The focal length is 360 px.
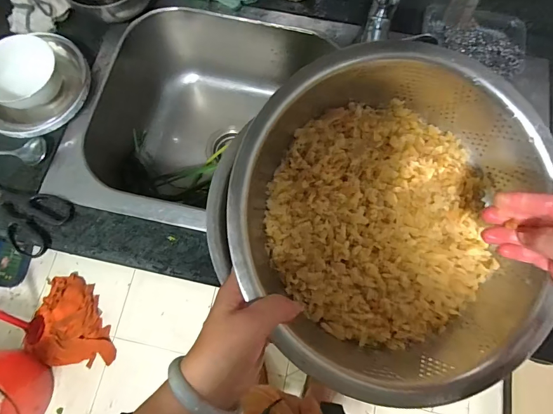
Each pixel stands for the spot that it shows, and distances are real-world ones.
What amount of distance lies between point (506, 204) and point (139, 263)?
17.63 inches

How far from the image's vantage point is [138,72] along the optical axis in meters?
0.65

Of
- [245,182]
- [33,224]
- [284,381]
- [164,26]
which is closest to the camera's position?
[245,182]

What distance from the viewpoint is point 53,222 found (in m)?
0.51

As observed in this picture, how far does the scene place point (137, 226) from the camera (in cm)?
52.4

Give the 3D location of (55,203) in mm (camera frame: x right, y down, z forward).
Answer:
(-321, -6, 509)

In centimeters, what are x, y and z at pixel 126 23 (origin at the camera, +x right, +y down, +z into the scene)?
(-26.1, -32.1, 59.3)

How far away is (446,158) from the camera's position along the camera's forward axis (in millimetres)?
408

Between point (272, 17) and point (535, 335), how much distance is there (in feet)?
1.96

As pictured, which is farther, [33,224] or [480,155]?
[33,224]

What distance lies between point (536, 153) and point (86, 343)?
4.201 feet

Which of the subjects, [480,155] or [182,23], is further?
[182,23]

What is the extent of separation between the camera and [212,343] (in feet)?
0.94

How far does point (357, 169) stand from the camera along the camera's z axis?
0.39 metres

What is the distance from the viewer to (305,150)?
0.39 metres

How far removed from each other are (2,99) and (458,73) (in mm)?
616

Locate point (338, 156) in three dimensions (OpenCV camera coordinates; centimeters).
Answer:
(6.7, -5.6, 38.3)

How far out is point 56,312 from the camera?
3.718 ft

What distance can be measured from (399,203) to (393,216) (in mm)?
16

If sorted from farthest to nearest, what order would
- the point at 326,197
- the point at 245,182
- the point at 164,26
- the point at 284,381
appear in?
the point at 284,381
the point at 164,26
the point at 326,197
the point at 245,182

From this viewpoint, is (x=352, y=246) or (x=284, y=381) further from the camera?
(x=284, y=381)

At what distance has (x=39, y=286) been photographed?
120.4 cm

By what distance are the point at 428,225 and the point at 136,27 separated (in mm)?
570
